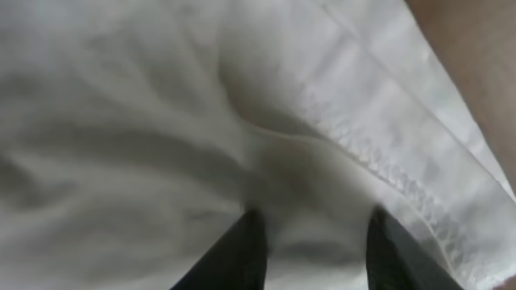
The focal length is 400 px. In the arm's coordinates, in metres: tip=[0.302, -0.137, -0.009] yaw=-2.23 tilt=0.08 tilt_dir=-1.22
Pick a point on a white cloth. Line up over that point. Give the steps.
White cloth: at (175, 51)
Where the gripper would land: (315, 231)
Offset right in the image ≈ -0.028 m
Offset up in the image ≈ 0.044 m
Image right, in the arm's axes = (cos(yaw), sin(yaw)) = (cos(-2.23), sin(-2.23)) = (-0.612, -0.790)
Image up, in the arm's axes = (-sin(yaw), cos(yaw)) = (0.790, -0.612)
Move = offset right · image right + offset up · image up = -0.028 · (-0.612, -0.790) + 0.044 · (0.790, -0.612) = (0.052, -0.005) m
New position = tip + move = (0.302, -0.137) + (0.052, -0.005) = (0.354, -0.142) m
Distance to move = √(0.052² + (-0.005)²) = 0.052 m
Lined up already (within 0.02 m)? 0.052 ≥ 0.02, so no
